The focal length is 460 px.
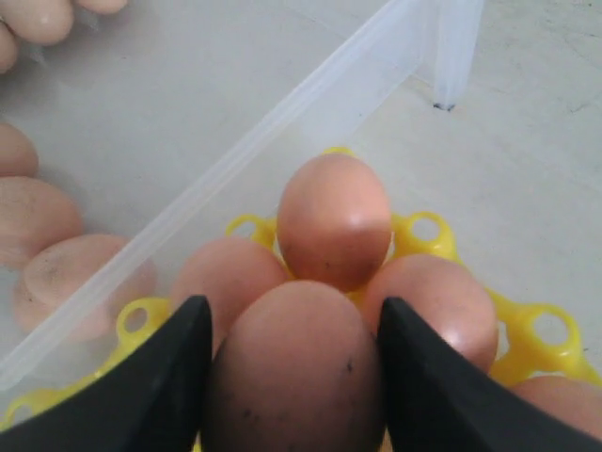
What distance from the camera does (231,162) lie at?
0.571ft

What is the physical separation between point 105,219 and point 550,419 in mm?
228

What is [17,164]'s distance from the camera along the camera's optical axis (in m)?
0.23

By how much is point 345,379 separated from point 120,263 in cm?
10.3

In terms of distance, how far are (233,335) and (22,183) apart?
16.8 cm

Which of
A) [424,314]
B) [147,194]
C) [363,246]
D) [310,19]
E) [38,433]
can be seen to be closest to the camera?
[38,433]

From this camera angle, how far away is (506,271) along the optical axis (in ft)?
0.66

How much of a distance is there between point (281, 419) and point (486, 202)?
0.540 feet

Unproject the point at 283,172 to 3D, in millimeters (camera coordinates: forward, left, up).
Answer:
(207, 7, 15)

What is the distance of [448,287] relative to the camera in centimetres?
13.2

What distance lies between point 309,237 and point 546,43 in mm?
194

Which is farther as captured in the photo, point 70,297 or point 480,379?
point 70,297

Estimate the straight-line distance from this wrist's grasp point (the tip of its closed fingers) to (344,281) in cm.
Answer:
4.6

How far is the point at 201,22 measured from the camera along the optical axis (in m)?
0.31

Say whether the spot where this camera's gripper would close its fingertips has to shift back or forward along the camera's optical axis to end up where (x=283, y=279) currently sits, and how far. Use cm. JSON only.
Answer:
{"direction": "forward", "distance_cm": 3.7}

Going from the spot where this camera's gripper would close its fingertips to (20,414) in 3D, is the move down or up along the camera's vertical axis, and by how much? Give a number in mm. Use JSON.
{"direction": "down", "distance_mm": 39}

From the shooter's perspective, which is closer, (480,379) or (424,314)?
(480,379)

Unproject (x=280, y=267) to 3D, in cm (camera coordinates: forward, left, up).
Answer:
(16.1, 0.7, -2.1)

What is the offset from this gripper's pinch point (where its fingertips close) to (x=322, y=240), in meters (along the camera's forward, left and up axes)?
(0.035, -0.008, 0.021)

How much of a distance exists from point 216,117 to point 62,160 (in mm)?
93

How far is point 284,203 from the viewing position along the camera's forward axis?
164 millimetres

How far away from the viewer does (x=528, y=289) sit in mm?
195

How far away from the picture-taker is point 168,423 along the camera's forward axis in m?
0.08

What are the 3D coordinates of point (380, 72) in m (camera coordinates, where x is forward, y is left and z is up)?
(0.221, -0.038, 0.064)

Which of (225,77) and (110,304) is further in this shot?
(225,77)

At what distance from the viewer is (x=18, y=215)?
0.21m

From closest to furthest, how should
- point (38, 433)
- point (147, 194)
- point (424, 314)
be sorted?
point (38, 433)
point (424, 314)
point (147, 194)
